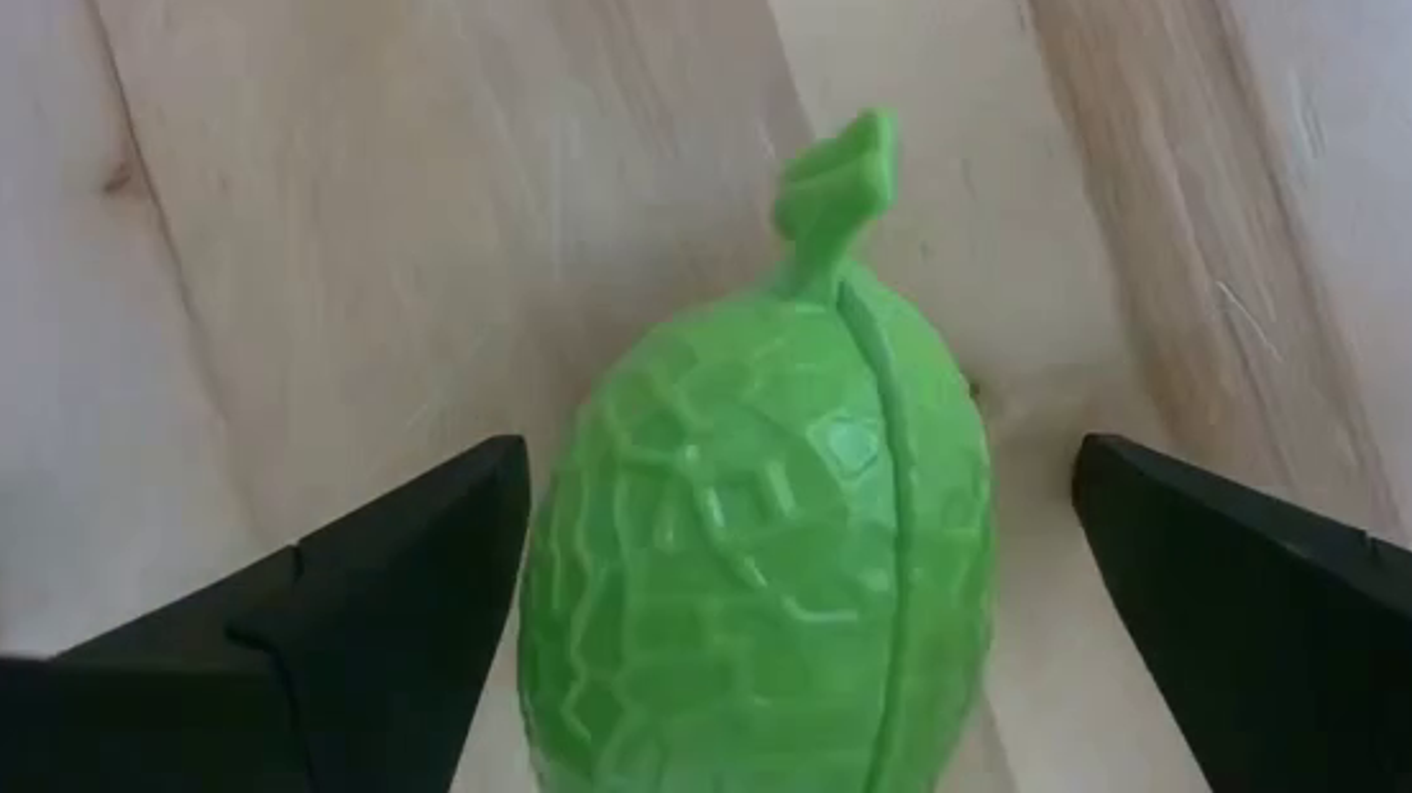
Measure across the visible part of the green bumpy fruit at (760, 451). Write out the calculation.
True size ≈ 4.6 cm
Edge pixels: (564, 451), (988, 451)
Apparent size = 988 - 564 = 424 px
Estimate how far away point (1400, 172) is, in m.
0.110
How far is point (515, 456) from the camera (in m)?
0.100
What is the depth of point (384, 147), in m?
0.116
